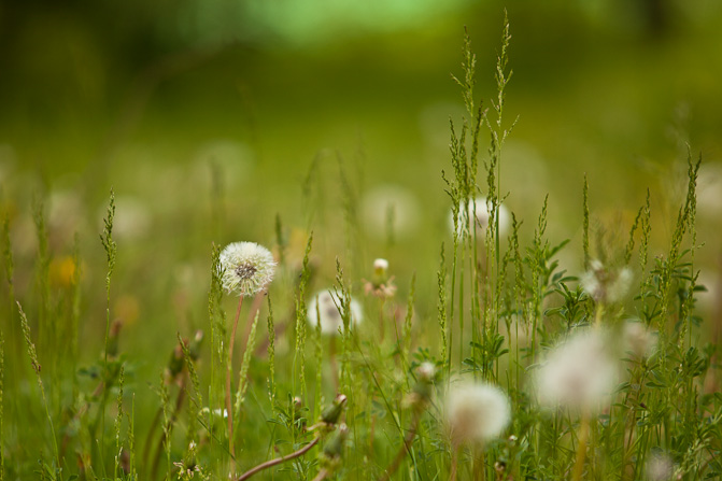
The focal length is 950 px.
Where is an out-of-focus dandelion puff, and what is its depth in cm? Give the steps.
Position in the image: (578, 372)
Edges: (540, 402), (609, 347)
Size in pixels = sqrt((609 - 540)^2 + (402 - 347)^2) = 88 px
Real size ≈ 4.5 cm
Depth = focal length * real size / size in pixels = 950 * 4.5 / 88 = 48.6 cm
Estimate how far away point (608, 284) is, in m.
0.55
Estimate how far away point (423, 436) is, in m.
0.63
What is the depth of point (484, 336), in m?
0.60
